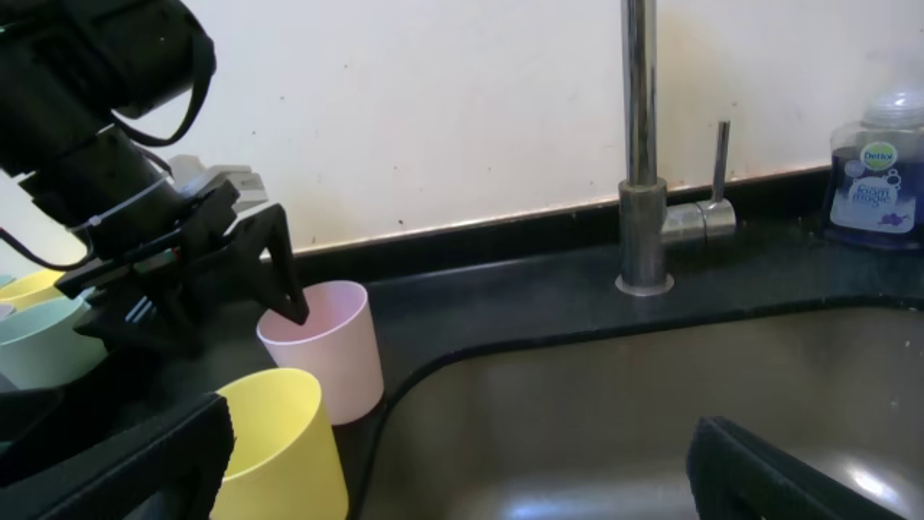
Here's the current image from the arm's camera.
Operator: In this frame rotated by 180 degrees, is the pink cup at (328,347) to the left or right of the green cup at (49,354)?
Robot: left
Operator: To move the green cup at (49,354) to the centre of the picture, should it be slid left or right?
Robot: right
